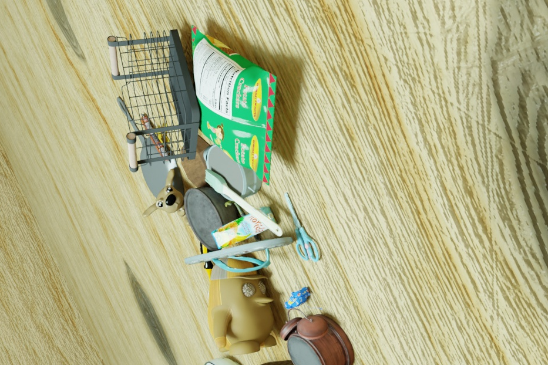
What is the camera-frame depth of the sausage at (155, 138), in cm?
129.8
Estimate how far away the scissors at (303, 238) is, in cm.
97.9
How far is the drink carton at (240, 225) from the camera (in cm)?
104.4
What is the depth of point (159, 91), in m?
0.960
